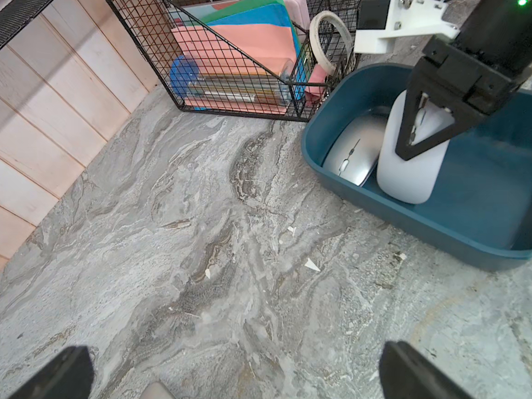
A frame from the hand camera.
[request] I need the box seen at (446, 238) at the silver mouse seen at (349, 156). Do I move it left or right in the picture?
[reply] left
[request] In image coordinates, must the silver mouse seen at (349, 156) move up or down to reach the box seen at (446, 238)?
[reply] down
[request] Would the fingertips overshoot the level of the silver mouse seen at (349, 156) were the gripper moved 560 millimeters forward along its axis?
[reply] Yep
